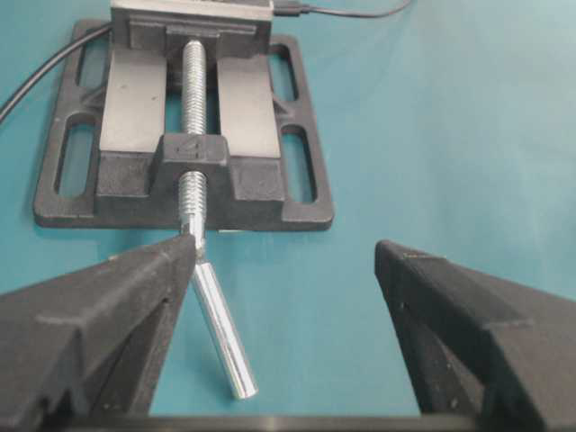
> Depth of the vise located at <256, 185> from the viewer?
A. 8.4 cm B. 30.8 cm C. 13.0 cm D. 20.0 cm
B
> the depth at pixel <467, 76>?
A. 72.1 cm B. 45.3 cm
B
> What is the distance between the camera and pixel <415, 71>?
A. 80.7 cm B. 44.6 cm C. 24.6 cm D. 146.2 cm
B
> What distance is there between pixel <467, 76> and pixel <86, 399>?
A. 197.4 cm B. 19.8 cm C. 42.7 cm D. 91.8 cm
C
> How far would I have to move to get from the vise located at <256, 185> to pixel <58, 234> in a straight line?
A. 18.5 cm B. 6.1 cm C. 10.6 cm D. 3.5 cm
C
> Pixel <86, 399> vs pixel <58, 234>: is the first one farther from the camera?
A. Yes B. No
B
> How far are pixel <415, 71> and pixel <320, 346> from each other?
A. 94.6 cm B. 39.5 cm C. 25.5 cm D. 61.1 cm
C
> quick check: pixel <544, 416> or pixel <508, 84> closer to cam?
A. pixel <508, 84> B. pixel <544, 416>
B
